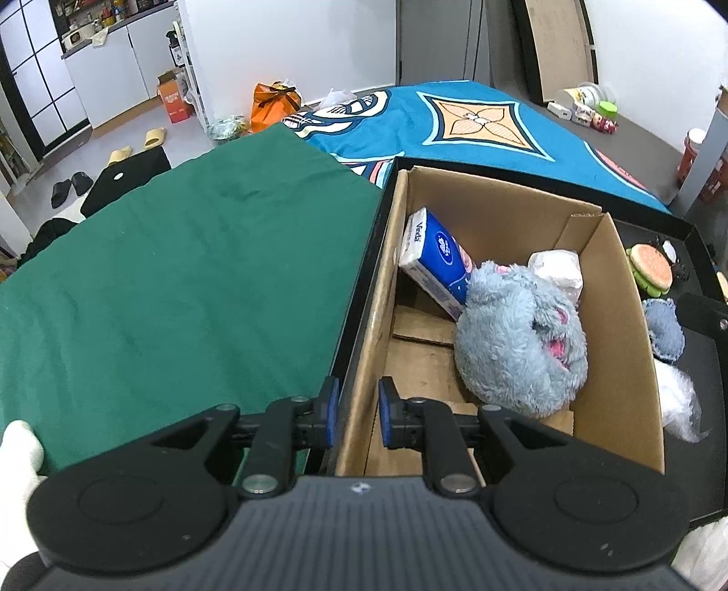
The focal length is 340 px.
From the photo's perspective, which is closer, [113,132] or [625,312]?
[625,312]

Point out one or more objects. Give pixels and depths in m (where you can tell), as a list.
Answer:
- plush burger [651,273]
- blue tissue pack [437,259]: 0.213 m
- cardboard box [628,346]: 0.150 m
- green cloth [182,282]: 0.309 m
- grey plush toy [519,337]: 0.171 m
- black tray [364,291]

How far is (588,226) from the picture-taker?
0.662 feet

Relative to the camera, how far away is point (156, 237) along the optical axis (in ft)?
1.146

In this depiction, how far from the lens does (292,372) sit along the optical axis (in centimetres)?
25.0

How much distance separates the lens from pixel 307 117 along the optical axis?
476 millimetres

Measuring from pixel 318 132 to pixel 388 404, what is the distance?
0.446 m

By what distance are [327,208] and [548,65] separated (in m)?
0.674

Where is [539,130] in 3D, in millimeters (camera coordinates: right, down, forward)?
(290, -282, 438)

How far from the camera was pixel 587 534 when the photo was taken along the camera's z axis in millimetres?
38

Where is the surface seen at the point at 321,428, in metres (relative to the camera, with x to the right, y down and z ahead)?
(-0.011, 0.036, 0.094)

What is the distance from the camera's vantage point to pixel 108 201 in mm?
784

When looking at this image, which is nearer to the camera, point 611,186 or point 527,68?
point 611,186

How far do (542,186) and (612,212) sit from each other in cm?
10.3

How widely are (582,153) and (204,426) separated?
1.865 ft

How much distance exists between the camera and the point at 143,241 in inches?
13.70

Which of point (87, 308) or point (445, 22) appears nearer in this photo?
point (87, 308)

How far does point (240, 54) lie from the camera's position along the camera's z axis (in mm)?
1020
